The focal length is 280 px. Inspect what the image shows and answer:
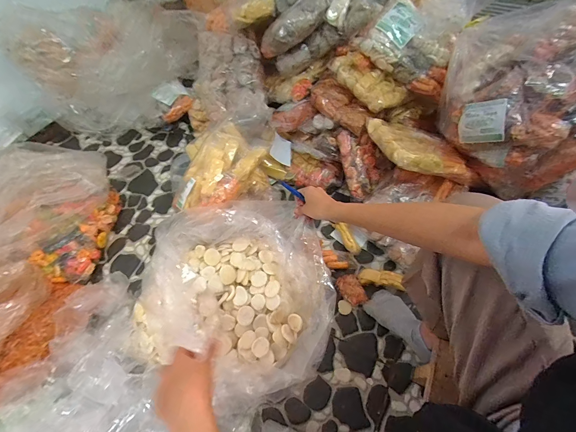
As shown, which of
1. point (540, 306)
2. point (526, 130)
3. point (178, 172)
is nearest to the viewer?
point (540, 306)

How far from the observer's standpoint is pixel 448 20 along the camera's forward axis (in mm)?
617

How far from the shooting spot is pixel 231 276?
1.976ft

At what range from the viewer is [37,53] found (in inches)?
36.75

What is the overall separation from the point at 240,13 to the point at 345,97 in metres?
0.361

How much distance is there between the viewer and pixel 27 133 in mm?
1048

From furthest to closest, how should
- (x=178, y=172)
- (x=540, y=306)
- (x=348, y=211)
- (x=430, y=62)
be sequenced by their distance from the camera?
(x=178, y=172) → (x=430, y=62) → (x=348, y=211) → (x=540, y=306)

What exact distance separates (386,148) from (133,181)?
0.799m

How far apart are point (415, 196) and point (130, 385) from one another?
72.8cm

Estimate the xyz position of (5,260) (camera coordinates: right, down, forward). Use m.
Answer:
(-0.659, 0.103, 0.660)

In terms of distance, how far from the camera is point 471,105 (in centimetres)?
60.8

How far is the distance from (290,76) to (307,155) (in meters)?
0.235

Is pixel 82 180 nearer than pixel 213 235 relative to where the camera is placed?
No

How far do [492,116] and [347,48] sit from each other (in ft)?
1.304

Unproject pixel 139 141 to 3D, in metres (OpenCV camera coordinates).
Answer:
(-0.544, -0.272, 1.038)

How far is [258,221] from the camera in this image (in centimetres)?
63.5

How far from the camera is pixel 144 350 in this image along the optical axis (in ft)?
1.946

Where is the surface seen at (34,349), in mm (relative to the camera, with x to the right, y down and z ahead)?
(-574, 303, 640)

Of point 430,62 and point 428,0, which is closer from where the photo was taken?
point 428,0

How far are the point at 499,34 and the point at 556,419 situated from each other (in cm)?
70.2

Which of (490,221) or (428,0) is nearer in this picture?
(490,221)

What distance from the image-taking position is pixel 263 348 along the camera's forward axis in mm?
526

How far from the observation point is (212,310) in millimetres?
579
